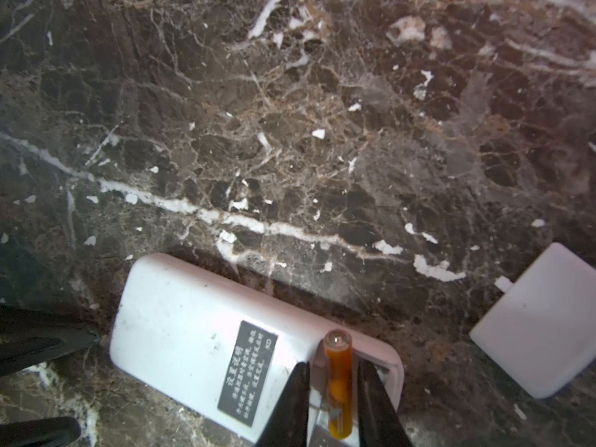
[request] For my lab report, what is the width of the battery cover?
[reply] That'd be about 0.049 meters.
[request] Find the distance between the battery cover at pixel (549, 321) and the remote control at pixel (193, 329).
[reply] Close to 0.145 meters.
[request] What's the z-distance of the battery cover from the camera?
[reply] The camera is 0.094 meters from the battery cover.
[request] what depth is the remote control at
[reply] Roughly 0.111 meters.
